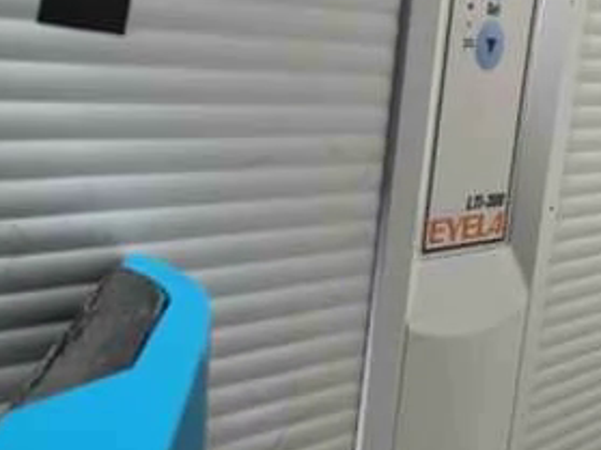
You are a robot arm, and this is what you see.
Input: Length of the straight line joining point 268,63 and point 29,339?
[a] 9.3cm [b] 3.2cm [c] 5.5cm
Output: c
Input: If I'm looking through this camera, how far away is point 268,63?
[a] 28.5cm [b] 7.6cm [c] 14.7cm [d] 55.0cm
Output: c
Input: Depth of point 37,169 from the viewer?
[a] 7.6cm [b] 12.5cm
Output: b
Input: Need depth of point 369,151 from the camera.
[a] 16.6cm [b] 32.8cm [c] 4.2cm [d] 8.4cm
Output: a
